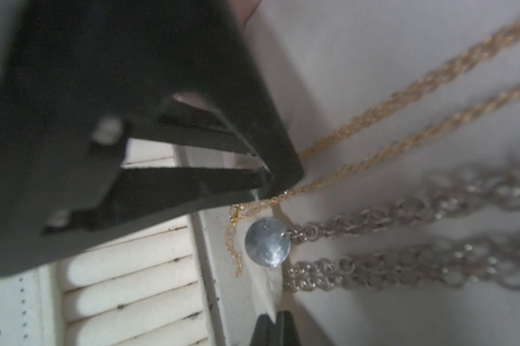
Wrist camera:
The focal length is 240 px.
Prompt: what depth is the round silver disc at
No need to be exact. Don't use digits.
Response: Ten centimetres

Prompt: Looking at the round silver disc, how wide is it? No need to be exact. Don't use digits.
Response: Two centimetres

